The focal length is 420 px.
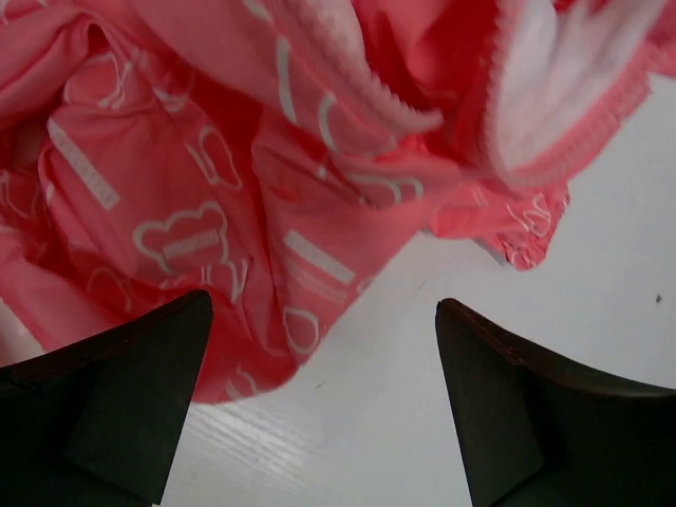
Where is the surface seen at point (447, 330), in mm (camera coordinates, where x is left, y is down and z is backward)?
(-36, 24, -135)

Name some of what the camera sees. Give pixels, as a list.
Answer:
- crumpled jacket (190, 158)

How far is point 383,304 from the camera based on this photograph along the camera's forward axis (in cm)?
30.8

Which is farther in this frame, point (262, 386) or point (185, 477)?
point (185, 477)

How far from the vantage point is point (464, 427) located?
0.117 m

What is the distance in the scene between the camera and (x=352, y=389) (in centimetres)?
31.4

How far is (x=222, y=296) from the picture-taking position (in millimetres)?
186

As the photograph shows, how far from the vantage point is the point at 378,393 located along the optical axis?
12.81 inches

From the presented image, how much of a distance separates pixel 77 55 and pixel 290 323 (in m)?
0.124

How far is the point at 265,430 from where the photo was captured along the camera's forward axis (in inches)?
11.52

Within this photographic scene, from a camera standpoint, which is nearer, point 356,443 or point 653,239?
point 356,443

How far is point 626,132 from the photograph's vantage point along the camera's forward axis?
37.2cm

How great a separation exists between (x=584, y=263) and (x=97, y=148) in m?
0.402

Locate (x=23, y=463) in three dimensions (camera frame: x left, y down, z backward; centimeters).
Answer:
(4.9, 3.2, -6.4)

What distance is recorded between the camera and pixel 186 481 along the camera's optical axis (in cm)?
27.7

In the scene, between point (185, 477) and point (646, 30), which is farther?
point (185, 477)

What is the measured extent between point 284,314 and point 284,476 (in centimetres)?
19.0

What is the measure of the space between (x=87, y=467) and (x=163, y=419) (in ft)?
0.112
